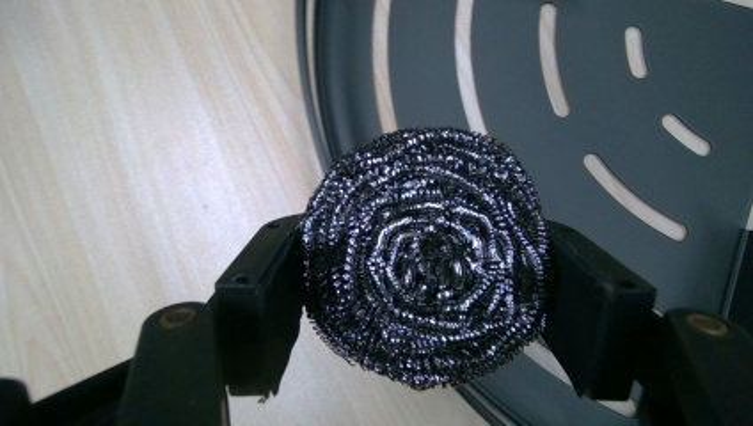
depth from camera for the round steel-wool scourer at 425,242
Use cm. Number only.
6.7

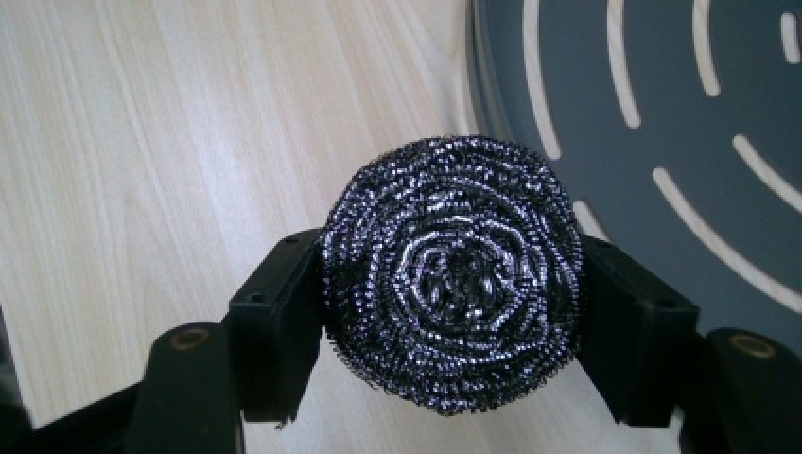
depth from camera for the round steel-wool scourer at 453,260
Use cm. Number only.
6.7

